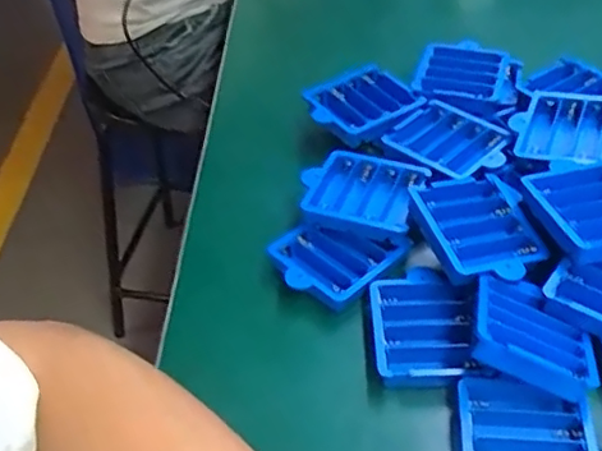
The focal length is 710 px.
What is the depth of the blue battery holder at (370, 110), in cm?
53.3
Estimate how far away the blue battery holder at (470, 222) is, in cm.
42.6
